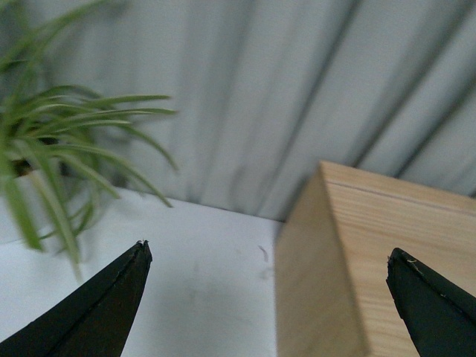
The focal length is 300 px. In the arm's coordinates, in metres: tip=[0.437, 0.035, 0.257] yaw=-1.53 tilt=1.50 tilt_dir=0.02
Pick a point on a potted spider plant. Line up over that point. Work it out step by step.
Potted spider plant: pixel (50, 124)
Where the gripper would land: below the image
Offset right in the image ≈ -0.232 m
Offset up in the image ≈ 0.303 m
Image right, in the arm's axes = (cos(yaw), sin(yaw)) = (cos(-1.53), sin(-1.53)) = (0.041, -0.999)
Image up, in the arm's axes = (-sin(yaw), cos(yaw)) = (0.999, 0.041)
Move = offset right · image right + offset up · image up = -0.232 · (0.041, -0.999) + 0.303 · (0.999, 0.041) = (0.293, 0.244) m
Goal = tip + move = (0.437, 0.035) + (0.293, 0.244) = (0.730, 0.279) m
Distance to move = √(0.293² + 0.244²) = 0.381 m
Already lined up (within 0.02 m)? 0.381 ≥ 0.02, so no
